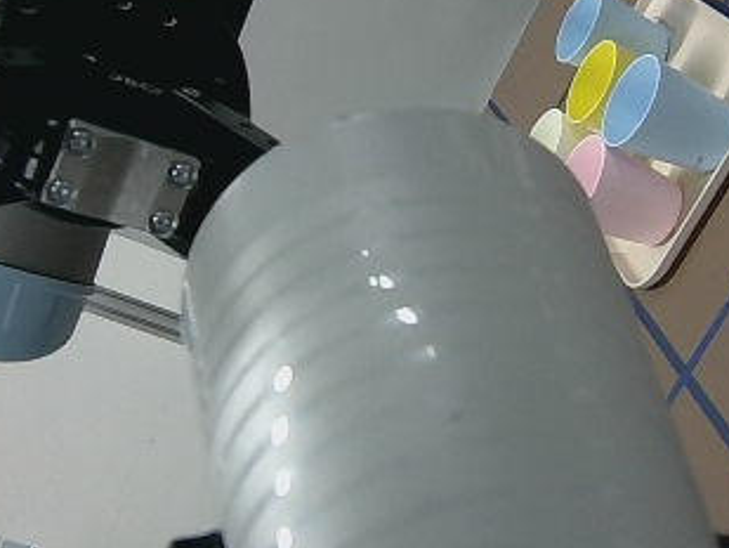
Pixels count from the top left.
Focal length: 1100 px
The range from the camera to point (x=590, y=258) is 14.6 centimetres.
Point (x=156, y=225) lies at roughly 25.7 centimetres from the camera.
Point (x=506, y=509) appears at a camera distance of 11.2 centimetres.
